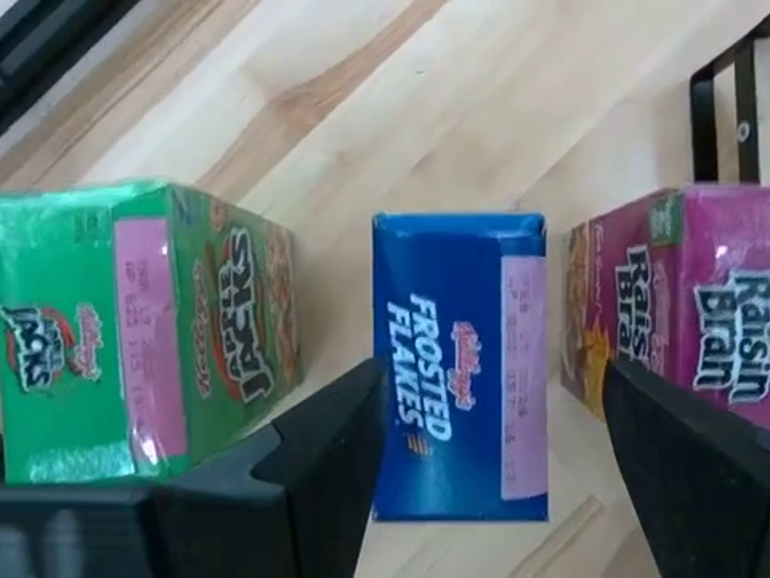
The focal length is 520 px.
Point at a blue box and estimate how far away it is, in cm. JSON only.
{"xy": [461, 362], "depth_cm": 11.5}
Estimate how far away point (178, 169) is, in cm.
23.8
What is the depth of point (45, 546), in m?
0.036
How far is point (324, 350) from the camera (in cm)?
24.2
